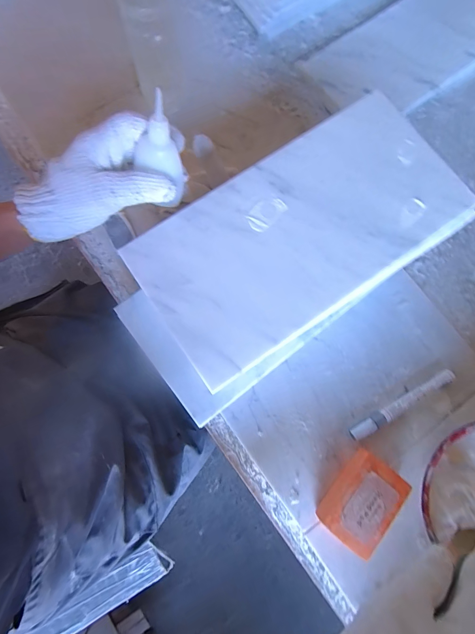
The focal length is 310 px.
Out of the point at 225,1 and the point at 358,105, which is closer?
the point at 358,105

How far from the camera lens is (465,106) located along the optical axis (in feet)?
1.575

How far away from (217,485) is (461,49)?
1.289 meters

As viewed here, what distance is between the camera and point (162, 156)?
25.4cm

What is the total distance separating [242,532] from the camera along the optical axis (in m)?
1.087

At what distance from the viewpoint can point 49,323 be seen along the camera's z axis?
43.5 cm

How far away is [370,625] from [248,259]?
30.5cm

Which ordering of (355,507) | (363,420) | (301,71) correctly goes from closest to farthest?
(355,507) → (363,420) → (301,71)

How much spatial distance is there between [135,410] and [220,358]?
24.7cm

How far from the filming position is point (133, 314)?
1.065 ft

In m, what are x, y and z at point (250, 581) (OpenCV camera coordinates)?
(0.038, 0.833, 0.992)

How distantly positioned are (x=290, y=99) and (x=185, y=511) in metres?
1.237

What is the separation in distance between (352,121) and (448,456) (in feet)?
1.189

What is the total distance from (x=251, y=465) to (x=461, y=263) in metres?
0.390

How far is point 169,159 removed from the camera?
25.6cm

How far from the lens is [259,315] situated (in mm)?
268

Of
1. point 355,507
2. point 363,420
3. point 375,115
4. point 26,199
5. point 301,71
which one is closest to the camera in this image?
point 26,199

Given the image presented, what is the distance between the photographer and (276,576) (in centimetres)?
98.4

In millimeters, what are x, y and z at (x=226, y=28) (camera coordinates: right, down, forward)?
(-18, -458, 484)

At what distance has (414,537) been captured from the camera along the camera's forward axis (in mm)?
352

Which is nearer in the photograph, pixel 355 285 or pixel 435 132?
pixel 355 285

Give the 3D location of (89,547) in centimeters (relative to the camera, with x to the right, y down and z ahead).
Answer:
(-16.0, 24.8, 33.1)

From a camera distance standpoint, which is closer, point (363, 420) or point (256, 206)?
point (256, 206)
